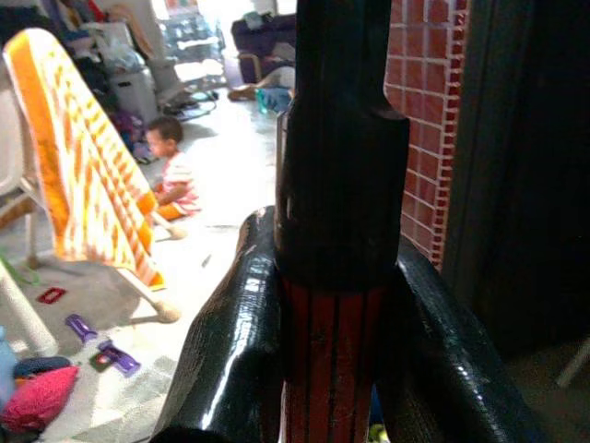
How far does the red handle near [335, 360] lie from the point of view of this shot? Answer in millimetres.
The red handle near [335, 360] sits about 71 mm away.

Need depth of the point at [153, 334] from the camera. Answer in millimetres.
About 1169 mm from the camera.

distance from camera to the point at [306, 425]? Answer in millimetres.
Its depth is about 80 mm.

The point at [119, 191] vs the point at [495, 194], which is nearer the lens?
The point at [495, 194] is the nearer one.

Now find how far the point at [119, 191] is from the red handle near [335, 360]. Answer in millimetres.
It's about 1254 mm.

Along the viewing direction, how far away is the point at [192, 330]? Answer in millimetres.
Approximately 63 mm.

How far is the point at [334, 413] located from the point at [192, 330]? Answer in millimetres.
It comes to 36 mm.

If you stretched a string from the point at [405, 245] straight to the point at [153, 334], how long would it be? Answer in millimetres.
About 1241 mm apart.

